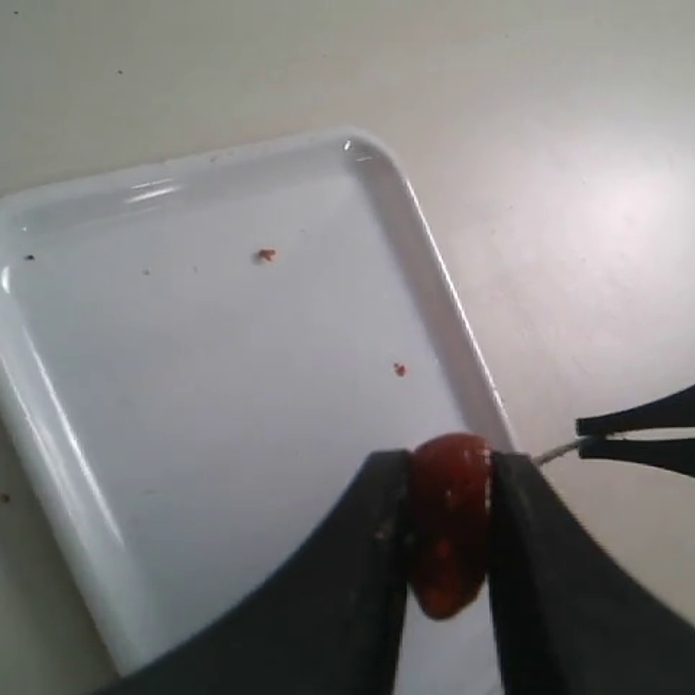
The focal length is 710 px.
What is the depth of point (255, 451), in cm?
27.5
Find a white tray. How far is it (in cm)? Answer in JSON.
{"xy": [194, 391], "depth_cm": 26.4}
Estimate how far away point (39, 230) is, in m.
0.241
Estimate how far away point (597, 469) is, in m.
0.405
